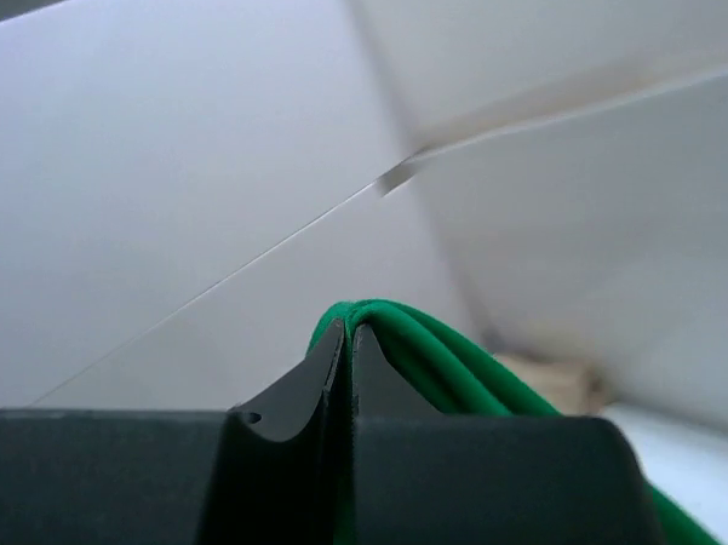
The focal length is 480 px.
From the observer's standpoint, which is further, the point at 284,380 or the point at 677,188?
the point at 677,188

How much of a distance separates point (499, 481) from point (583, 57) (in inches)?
26.24

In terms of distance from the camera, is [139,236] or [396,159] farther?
[396,159]

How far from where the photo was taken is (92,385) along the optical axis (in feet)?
1.993

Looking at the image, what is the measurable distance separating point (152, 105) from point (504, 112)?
0.494m

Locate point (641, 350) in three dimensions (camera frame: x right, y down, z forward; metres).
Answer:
(0.469, 0.132, 0.786)

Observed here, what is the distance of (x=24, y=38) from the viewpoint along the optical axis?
53.4cm

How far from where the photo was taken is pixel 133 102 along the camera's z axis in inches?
23.48

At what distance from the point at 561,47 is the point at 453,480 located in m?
0.678

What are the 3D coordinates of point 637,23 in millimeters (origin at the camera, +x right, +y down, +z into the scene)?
(302, -275, 515)

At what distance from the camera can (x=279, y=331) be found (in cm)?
76.8

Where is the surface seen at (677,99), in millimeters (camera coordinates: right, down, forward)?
(349, -192, 517)

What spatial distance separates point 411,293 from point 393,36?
456mm

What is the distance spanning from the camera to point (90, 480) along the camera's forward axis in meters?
0.031

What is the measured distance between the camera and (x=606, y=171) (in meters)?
0.641

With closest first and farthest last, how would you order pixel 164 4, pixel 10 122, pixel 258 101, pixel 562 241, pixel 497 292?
pixel 10 122, pixel 164 4, pixel 258 101, pixel 562 241, pixel 497 292

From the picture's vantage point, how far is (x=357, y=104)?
77.0 cm

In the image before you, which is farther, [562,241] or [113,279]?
[562,241]

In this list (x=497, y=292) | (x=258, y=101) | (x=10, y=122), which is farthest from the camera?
(x=497, y=292)

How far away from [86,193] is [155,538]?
646 mm

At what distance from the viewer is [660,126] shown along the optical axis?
0.550 m

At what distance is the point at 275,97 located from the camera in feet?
2.287

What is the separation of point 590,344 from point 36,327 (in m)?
0.865
